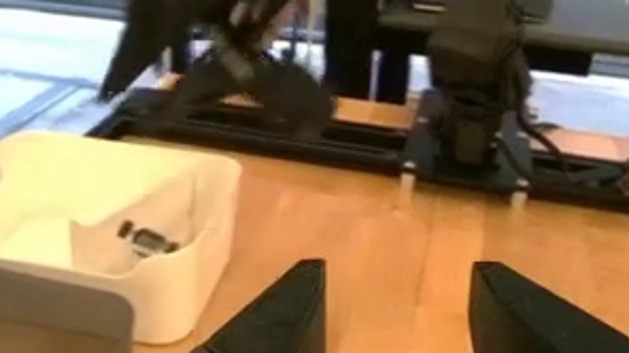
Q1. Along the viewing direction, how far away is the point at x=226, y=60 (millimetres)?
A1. Depth: 398 mm.

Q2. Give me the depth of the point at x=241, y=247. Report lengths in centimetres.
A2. Looks like 57.3 cm.

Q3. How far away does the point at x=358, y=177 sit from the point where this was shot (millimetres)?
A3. The depth is 683 mm.

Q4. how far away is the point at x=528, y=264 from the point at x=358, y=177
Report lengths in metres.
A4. Looks like 0.189 m.

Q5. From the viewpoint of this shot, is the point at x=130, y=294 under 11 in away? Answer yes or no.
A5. no

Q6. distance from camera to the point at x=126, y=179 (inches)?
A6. Estimated at 21.3 in.

